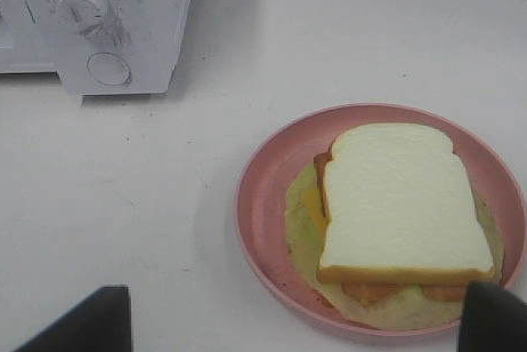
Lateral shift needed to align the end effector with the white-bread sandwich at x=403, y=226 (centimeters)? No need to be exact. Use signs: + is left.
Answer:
-8
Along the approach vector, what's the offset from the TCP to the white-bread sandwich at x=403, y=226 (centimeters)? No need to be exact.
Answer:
24
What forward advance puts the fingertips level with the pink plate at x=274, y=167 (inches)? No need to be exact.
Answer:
13
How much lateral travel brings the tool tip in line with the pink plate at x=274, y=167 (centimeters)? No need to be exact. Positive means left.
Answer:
+1
